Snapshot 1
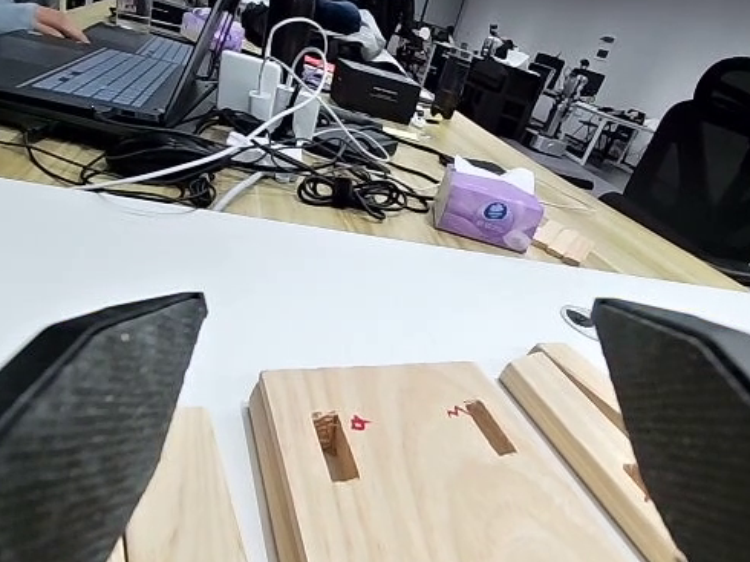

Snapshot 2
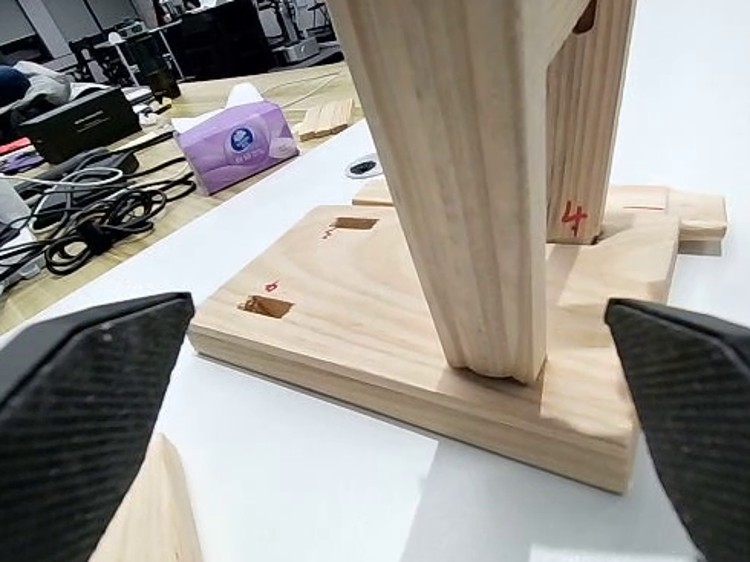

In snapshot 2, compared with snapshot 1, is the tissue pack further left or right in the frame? Left
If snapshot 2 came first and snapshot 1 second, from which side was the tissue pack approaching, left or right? Left
